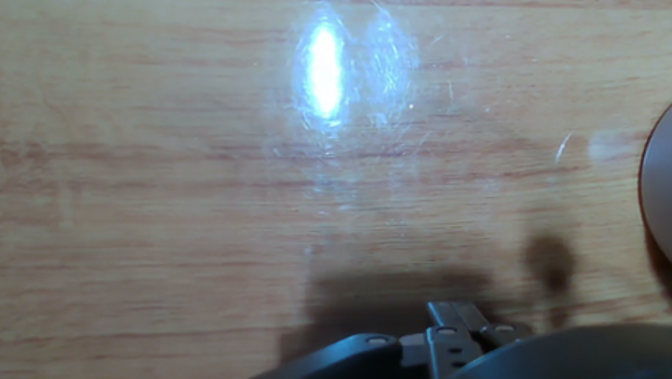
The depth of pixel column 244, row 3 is 36 cm.
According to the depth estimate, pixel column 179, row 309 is 37 cm from the camera.
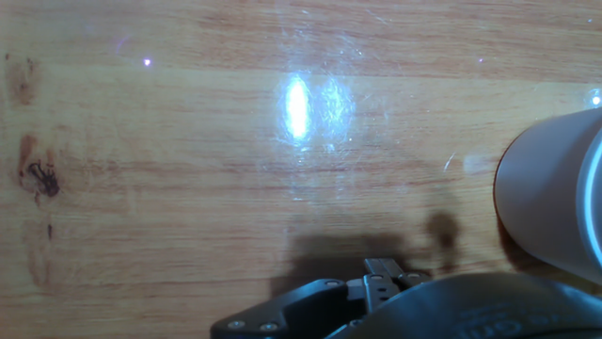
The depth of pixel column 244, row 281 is 38 cm.
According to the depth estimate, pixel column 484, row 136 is 37 cm from the camera.
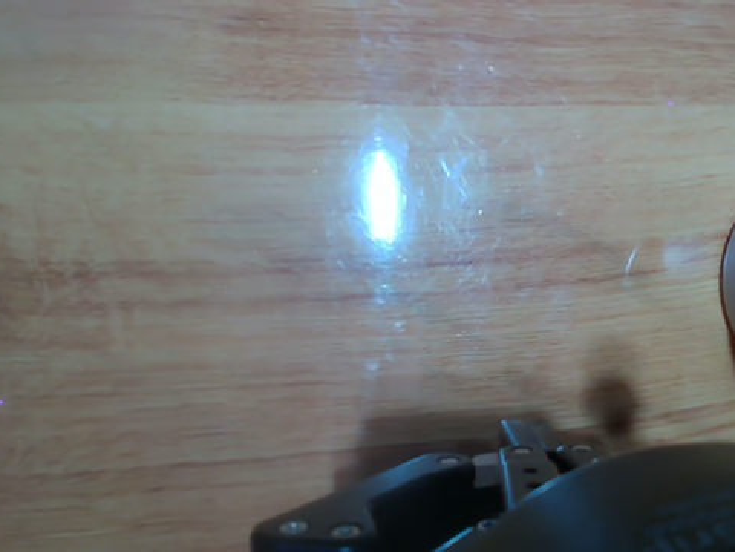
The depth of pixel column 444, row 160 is 36 cm.
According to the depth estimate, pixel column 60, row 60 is 37 cm from the camera.
